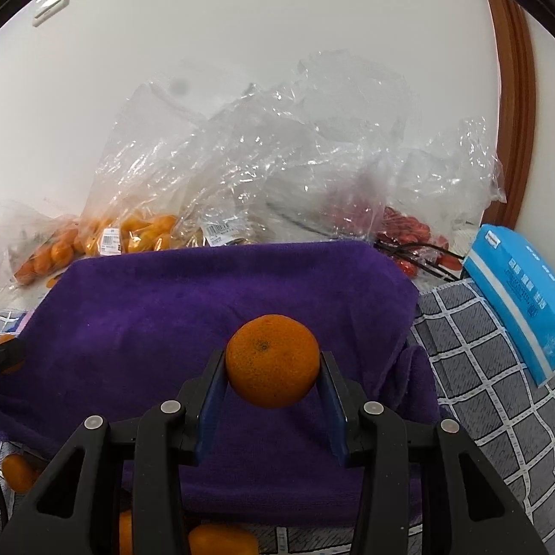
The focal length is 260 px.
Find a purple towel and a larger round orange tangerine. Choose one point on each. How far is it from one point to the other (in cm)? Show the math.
Purple towel: at (130, 326), depth: about 21.2 cm
Larger round orange tangerine: at (273, 353), depth: about 9.9 cm
Gap in the image plane: about 12.8 cm
Depth gap = 21.2 - 9.9 = 11.3 cm
Total distance = sqrt(gap in the image plane^2 + depth gap^2) = sqrt(12.8^2 + 11.3^2) = 17.1 cm
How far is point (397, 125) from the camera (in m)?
0.166
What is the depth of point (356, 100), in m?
0.146
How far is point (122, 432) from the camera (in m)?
0.064
